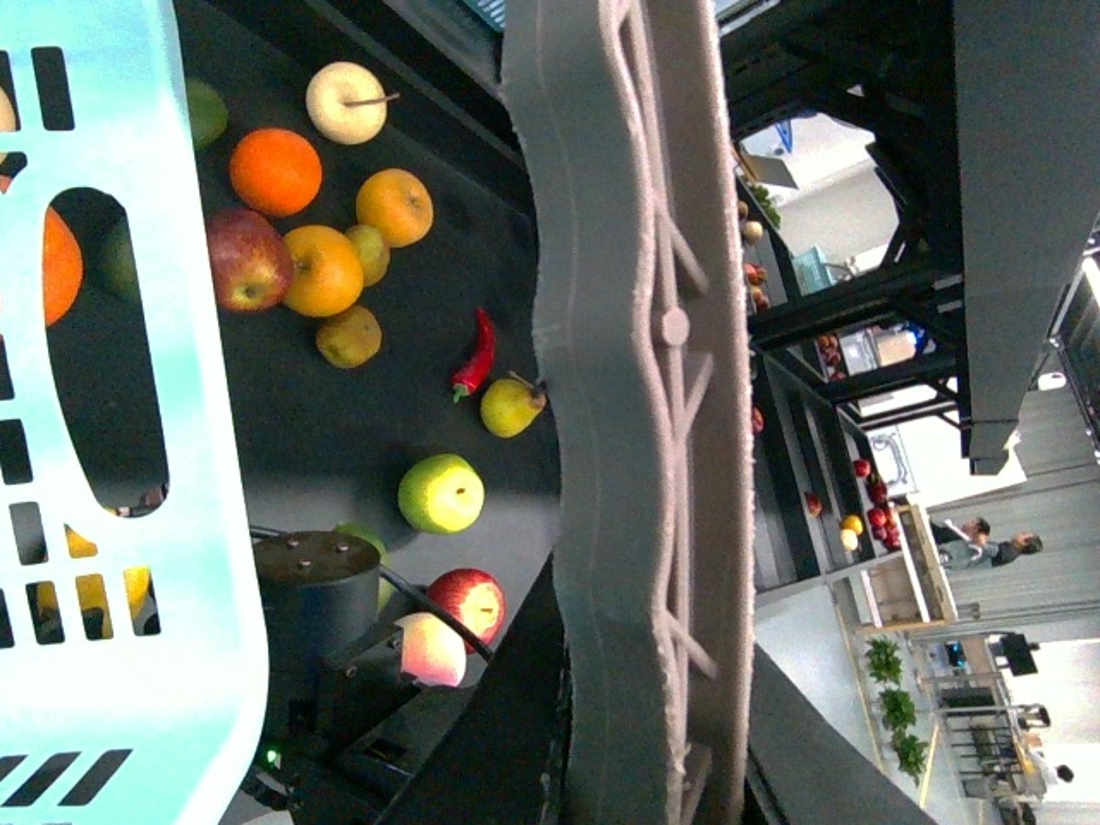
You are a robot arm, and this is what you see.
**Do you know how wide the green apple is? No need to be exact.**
~3 inches

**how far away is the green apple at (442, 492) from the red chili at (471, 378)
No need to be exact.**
~7 inches

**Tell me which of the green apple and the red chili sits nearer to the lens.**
The green apple

